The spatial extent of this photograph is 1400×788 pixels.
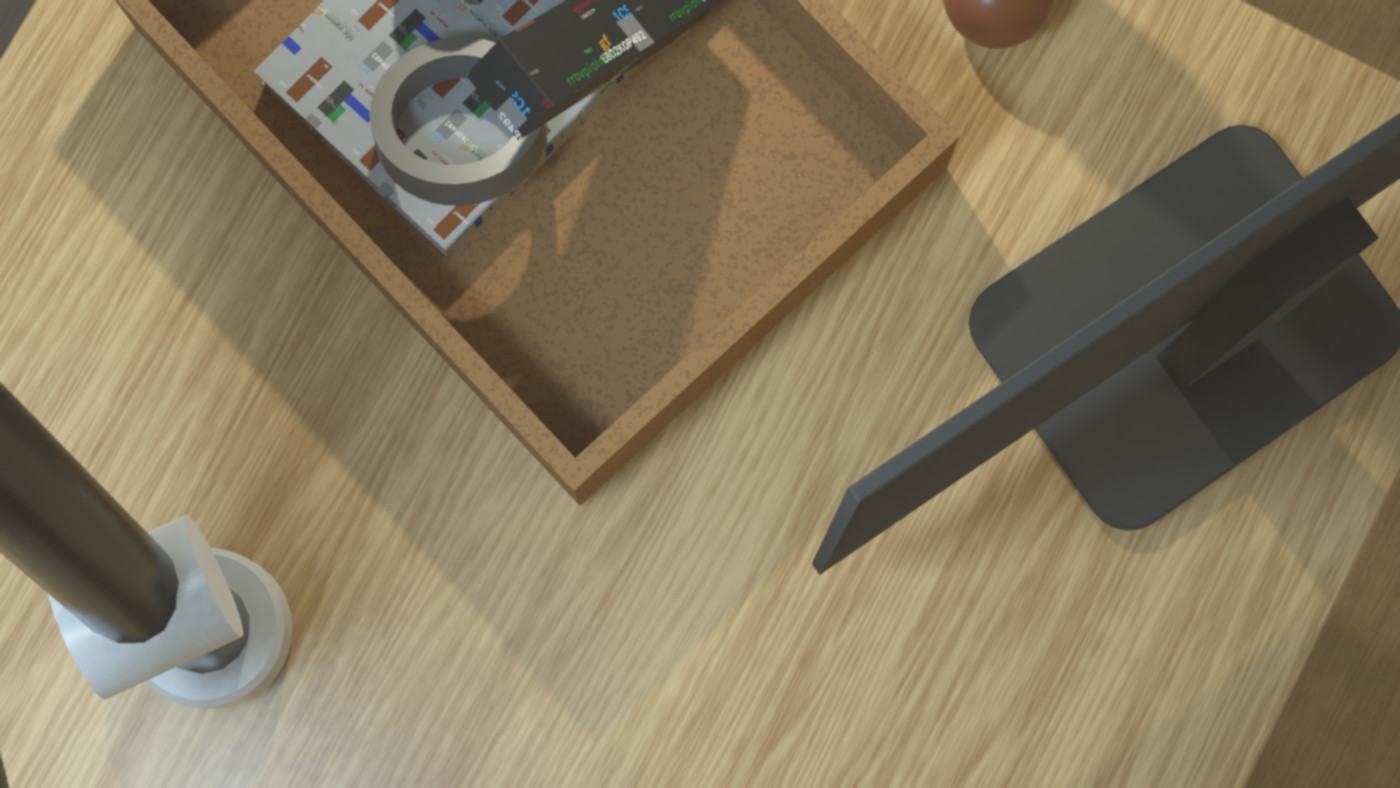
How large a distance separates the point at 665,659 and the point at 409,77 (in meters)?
0.370

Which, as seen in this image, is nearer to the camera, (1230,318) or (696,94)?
(1230,318)

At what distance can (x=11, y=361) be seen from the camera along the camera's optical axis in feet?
4.850

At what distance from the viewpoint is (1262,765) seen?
90.61 inches

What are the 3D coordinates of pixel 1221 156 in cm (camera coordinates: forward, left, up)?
(148.9, -31.2, 14.2)

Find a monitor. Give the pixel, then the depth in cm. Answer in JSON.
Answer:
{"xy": [1188, 377], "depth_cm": 143.3}

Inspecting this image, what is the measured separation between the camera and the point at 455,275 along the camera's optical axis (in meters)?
1.484

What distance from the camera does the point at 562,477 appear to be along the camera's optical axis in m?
1.392

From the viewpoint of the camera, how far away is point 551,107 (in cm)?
133.7

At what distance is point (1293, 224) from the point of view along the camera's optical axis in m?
1.163

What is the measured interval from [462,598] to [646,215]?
253 millimetres

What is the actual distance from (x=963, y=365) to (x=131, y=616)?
0.526 meters

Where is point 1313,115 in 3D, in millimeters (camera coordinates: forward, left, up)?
(1504, -371, 168)

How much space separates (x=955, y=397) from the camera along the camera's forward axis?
4.841ft

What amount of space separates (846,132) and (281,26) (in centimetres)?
34.8

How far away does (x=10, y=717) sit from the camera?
4.739ft

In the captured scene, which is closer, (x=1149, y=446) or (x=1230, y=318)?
(x=1230, y=318)
